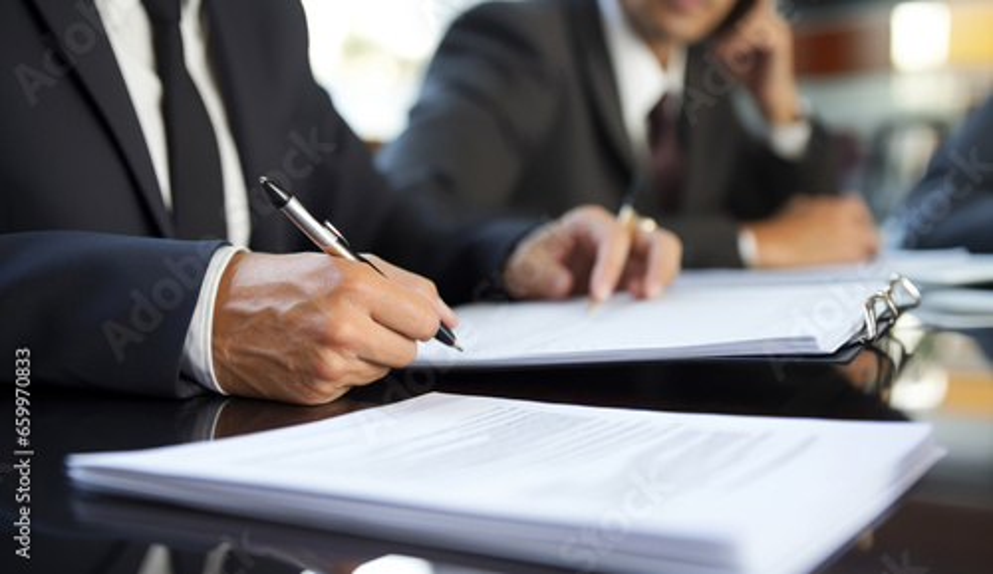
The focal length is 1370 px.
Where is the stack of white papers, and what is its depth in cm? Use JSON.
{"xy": [662, 324], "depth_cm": 68.7}
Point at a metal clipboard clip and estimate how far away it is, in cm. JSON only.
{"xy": [888, 306], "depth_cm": 68.4}
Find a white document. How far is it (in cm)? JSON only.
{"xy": [551, 483], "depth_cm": 44.3}
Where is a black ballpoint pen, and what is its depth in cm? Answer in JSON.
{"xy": [328, 239], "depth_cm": 62.4}
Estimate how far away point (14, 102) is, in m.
0.719
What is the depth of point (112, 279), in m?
0.603
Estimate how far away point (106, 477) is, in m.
0.476
